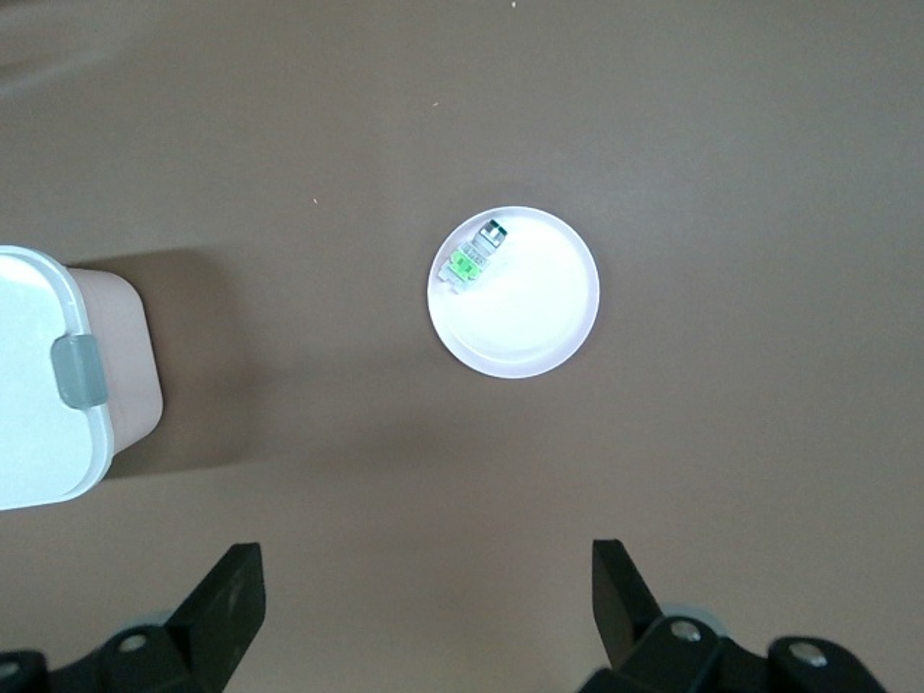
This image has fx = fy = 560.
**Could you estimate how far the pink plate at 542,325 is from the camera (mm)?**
The camera is 614 millimetres from the pink plate at 542,325.

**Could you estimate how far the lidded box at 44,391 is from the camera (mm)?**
The camera is 495 millimetres from the lidded box at 44,391.

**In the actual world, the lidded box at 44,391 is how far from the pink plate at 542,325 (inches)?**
Estimated: 19 inches.

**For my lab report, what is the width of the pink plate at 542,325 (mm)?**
Around 186 millimetres, I'd say.

